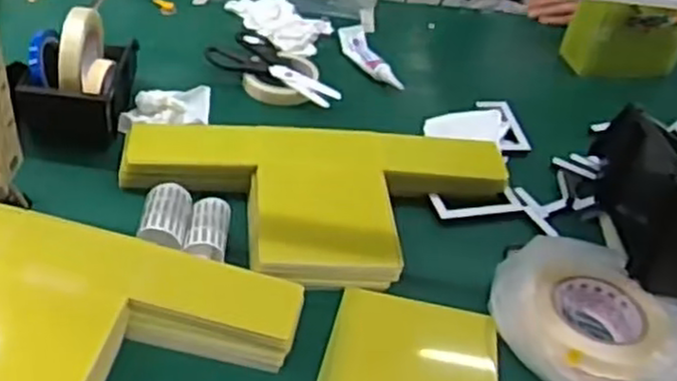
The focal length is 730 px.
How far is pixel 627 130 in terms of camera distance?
792 millimetres

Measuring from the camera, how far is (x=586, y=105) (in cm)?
108.9

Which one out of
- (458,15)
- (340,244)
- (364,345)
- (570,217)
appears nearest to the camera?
(364,345)

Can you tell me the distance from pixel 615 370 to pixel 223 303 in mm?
329

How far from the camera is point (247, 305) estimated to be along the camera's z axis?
2.057 ft

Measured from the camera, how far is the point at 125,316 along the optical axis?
2.034ft

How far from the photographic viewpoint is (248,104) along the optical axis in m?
0.96

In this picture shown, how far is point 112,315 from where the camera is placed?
0.60 m

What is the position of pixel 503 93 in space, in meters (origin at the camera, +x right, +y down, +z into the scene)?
(0.245, -0.145, 1.173)

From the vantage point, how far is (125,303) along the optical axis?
61.1cm

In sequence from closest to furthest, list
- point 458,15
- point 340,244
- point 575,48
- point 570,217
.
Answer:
point 340,244 < point 570,217 < point 575,48 < point 458,15

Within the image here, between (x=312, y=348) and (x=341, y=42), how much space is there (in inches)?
20.83

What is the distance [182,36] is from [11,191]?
39.8 cm

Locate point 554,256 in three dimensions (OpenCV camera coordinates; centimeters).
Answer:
(19.7, 6.2, 71.3)

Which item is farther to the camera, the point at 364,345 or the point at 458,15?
the point at 458,15

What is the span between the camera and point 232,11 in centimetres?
109.0

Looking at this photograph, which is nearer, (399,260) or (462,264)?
(399,260)

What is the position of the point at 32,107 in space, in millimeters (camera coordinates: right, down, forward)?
(-351, -95, 808)

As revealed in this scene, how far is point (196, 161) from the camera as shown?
30.93 inches

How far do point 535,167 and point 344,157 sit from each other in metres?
0.26

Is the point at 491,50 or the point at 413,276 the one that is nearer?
the point at 413,276

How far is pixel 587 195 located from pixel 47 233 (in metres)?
0.57

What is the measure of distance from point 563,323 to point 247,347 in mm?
276
